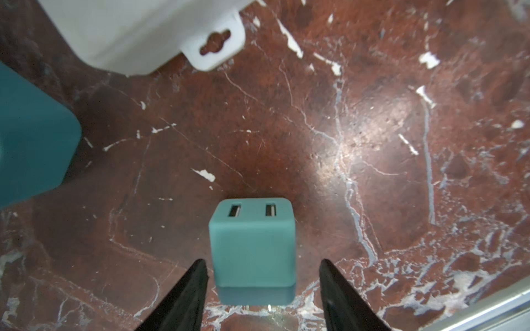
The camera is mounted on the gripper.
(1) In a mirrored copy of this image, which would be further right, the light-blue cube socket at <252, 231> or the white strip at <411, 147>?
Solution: The light-blue cube socket
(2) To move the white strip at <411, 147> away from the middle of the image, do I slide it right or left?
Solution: Right
